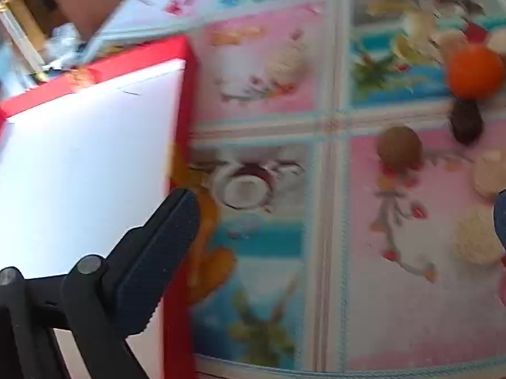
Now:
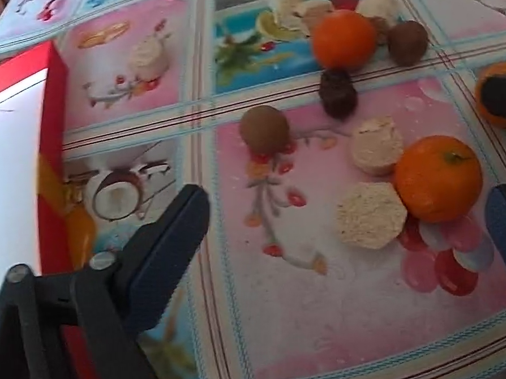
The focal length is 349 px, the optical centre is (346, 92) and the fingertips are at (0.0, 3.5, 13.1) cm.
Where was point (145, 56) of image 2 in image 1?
[285, 63]
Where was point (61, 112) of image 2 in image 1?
[191, 103]
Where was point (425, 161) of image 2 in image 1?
out of view
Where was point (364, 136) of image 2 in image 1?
[487, 164]
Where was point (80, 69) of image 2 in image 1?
[212, 66]
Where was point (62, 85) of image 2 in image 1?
[193, 78]
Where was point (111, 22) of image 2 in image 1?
[245, 26]
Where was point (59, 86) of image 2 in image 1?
[191, 79]
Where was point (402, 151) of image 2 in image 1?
out of view
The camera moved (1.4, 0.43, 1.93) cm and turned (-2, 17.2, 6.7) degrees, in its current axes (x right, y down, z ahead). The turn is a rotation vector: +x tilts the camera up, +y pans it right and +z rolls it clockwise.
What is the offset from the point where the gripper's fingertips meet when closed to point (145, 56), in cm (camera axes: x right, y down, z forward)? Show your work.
Same point in image 1: (285, 63)
Lens distortion: too large to triangulate
Estimated depth ≈ 18.7 cm
Right of the camera ≈ -12.2 cm
Down from the camera ≈ -2.2 cm
Offset = (right, down, depth) - fingertips = (-12.2, -2.2, 18.7) - (0.0, 3.5, 13.1) = (-12.2, -5.7, 5.6) cm
Between the fingers? no
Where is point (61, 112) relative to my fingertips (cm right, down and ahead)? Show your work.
Same point in image 1: (191, 103)
Lens distortion: too large to triangulate
Estimated depth ≈ 17.1 cm
Right of the camera ≈ -18.5 cm
Down from the camera ≈ 1.3 cm
Offset = (right, down, depth) - fingertips = (-18.5, 1.3, 17.1) - (0.0, 3.5, 13.1) = (-18.5, -2.2, 4.0) cm
Between the fingers? no
